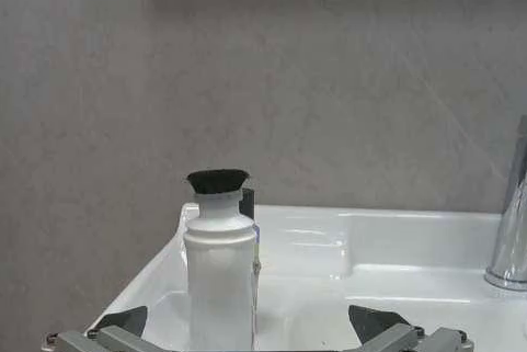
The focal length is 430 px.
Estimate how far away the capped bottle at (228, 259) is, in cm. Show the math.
True size ≈ 4.0 cm
Opposite edges: (185, 259), (259, 259)
Apparent size = 259 - 185 = 74 px
Distance from the camera = focal length * true size / apparent size = 430 * 4.0 / 74 = 23.2 cm
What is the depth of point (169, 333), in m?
0.32
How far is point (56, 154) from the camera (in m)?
0.59
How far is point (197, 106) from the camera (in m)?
0.56
